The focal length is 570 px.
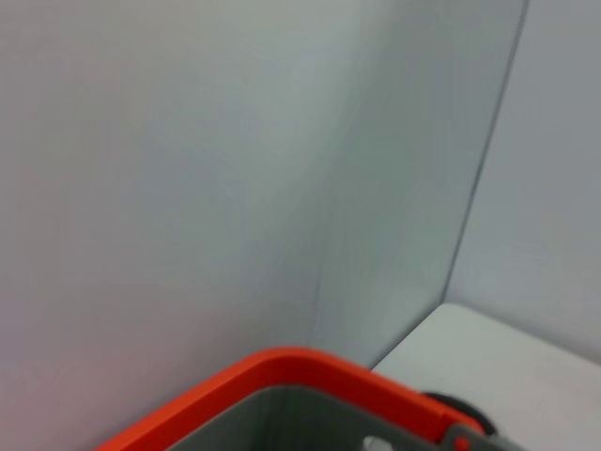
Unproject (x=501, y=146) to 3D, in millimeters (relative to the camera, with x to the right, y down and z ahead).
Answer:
(257, -102, 715)

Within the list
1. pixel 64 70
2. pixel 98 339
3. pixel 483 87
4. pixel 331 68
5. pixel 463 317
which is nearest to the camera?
pixel 64 70

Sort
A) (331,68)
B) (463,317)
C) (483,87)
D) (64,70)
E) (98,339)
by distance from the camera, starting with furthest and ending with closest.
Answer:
(463,317) → (483,87) → (331,68) → (98,339) → (64,70)

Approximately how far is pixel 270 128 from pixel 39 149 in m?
0.149

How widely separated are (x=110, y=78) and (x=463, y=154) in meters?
0.498

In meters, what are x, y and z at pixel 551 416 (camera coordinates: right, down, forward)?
(0.272, 0.200, 0.613)

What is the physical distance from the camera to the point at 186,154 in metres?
0.291

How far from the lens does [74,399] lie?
0.939ft

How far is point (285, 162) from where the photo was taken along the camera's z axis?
0.369 metres

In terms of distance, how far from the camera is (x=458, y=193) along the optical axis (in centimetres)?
69.4

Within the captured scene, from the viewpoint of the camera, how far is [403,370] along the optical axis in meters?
0.646

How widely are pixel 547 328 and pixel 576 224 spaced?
0.147 meters

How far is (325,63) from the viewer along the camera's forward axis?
1.206 feet

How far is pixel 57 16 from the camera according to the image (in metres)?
0.214

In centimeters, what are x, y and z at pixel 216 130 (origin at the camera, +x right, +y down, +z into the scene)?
(-4.1, -5.2, 30.4)

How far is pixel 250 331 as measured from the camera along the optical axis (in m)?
0.401

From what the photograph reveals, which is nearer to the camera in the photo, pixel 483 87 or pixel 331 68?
pixel 331 68

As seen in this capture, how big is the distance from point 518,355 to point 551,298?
0.094 m

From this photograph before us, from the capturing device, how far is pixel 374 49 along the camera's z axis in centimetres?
41.3

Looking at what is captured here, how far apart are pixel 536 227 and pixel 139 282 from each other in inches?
22.66

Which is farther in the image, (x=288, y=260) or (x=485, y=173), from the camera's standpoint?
(x=485, y=173)

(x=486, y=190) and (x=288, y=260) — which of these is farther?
(x=486, y=190)

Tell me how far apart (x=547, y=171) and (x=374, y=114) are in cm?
35.0
